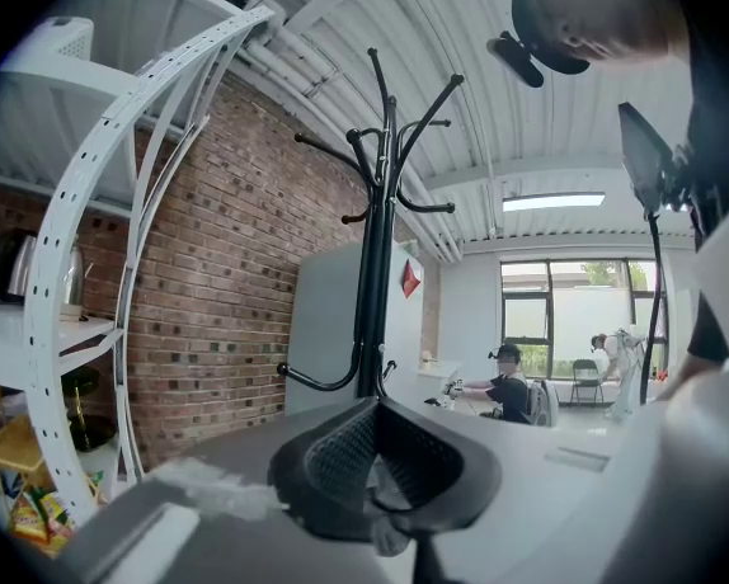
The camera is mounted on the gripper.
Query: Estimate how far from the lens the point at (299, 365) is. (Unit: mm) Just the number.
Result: 893
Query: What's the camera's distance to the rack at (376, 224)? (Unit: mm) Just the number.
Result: 307
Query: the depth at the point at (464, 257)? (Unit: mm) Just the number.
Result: 3443
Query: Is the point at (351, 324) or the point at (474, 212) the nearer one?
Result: point at (351, 324)
